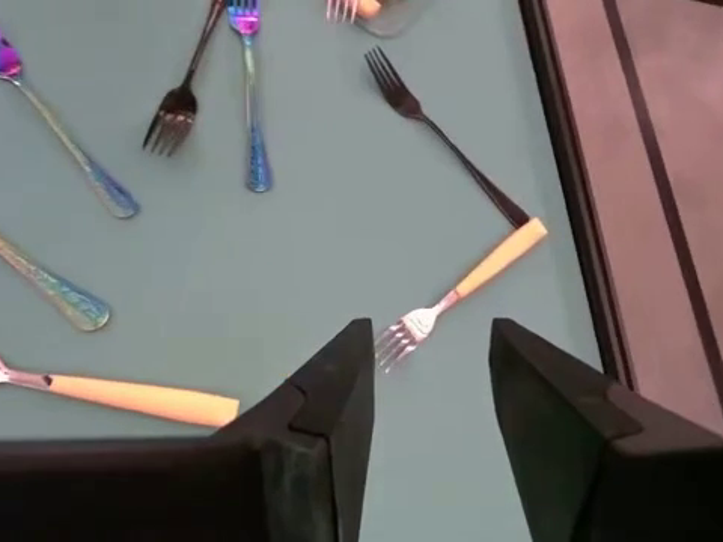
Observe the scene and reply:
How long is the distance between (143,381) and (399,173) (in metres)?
0.250

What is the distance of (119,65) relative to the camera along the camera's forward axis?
0.369 m

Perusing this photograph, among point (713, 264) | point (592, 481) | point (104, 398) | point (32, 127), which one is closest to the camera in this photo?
point (592, 481)

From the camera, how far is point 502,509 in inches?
14.20

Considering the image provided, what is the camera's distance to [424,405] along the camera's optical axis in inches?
14.40

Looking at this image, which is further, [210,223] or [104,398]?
[210,223]

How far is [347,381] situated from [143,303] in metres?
0.291

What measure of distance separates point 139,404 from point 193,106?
0.218 metres

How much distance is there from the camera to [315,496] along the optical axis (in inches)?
2.15

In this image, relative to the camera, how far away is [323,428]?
0.062 metres

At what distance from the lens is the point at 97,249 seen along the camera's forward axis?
0.330 m

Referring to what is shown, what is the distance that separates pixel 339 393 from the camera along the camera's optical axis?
7.2cm

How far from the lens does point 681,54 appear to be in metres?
1.970

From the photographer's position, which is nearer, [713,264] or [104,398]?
[104,398]

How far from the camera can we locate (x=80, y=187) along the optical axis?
1.108 ft

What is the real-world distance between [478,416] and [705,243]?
1773mm

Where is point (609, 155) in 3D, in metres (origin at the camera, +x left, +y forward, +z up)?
(-0.874, 1.673, 0.406)

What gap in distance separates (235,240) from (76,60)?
174 mm

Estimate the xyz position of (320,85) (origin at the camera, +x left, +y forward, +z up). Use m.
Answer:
(0.035, 0.415, 0.158)

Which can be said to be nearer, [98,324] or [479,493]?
[98,324]

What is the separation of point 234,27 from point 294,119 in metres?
0.092

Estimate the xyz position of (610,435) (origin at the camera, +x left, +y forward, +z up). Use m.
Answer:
(-0.031, 0.059, -0.021)

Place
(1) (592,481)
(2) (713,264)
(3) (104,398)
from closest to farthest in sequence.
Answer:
1. (1) (592,481)
2. (3) (104,398)
3. (2) (713,264)
